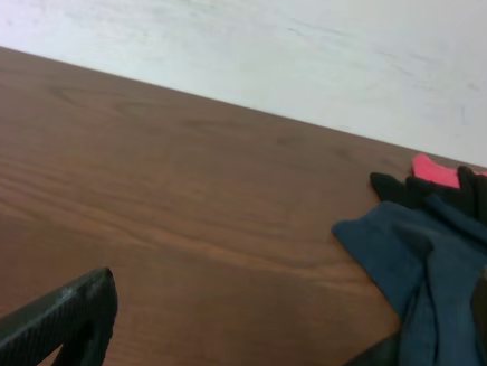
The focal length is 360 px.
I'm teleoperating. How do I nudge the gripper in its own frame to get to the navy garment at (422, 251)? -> The TCP reaches the navy garment at (422, 251) after a tool-frame translation of 4.8 in right, 5.8 in down and 8.1 in forward.
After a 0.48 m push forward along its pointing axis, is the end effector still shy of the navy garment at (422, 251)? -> nope
